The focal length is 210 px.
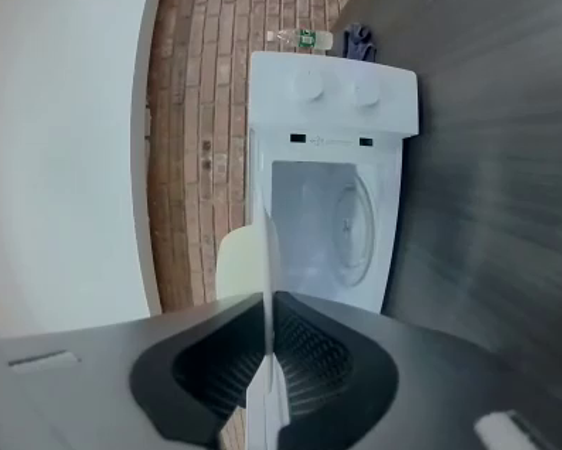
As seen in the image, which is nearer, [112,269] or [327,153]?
[327,153]

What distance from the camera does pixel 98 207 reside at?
2.053ft

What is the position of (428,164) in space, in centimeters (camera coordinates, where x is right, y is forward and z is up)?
(21.3, 26.5, 8.0)

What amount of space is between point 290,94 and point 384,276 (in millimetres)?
329

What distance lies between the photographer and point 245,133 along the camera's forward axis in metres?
0.71

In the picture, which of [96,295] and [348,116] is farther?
[96,295]

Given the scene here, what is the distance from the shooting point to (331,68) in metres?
0.22

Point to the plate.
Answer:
(269, 297)

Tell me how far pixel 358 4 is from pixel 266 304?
2.190 feet

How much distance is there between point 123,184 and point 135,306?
49.1cm

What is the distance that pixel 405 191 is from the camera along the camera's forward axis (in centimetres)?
32.3

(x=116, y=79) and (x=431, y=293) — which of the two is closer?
(x=431, y=293)

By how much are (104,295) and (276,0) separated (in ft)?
4.55

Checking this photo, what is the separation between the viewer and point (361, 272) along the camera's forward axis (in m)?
0.39

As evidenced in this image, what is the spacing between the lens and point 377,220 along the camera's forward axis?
1.104 ft

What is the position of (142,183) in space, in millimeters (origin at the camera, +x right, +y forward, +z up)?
(-499, 674, 137)

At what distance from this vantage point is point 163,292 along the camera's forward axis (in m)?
0.88

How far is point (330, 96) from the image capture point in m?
0.23
